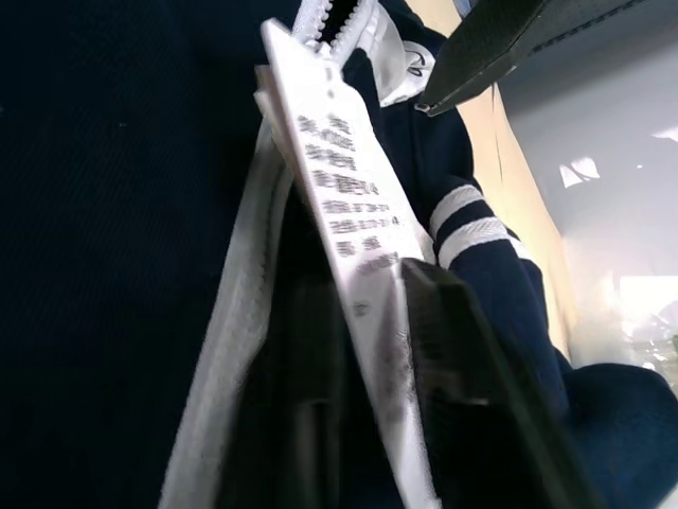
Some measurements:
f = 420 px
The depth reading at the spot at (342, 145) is nine centimetres.
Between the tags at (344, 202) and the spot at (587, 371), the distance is thirteen centimetres.
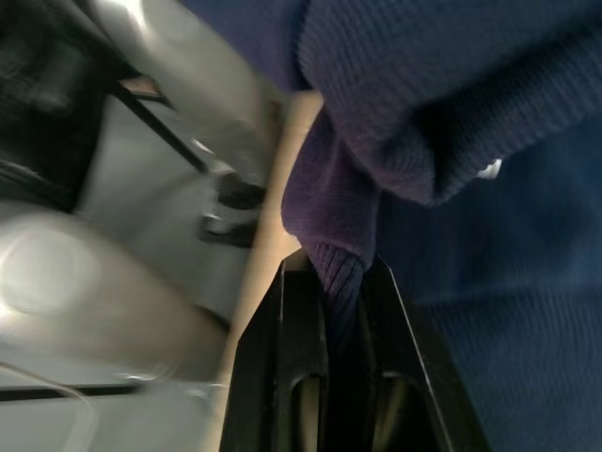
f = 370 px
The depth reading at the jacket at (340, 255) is seven centimetres.
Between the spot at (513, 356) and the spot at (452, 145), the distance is six centimetres.
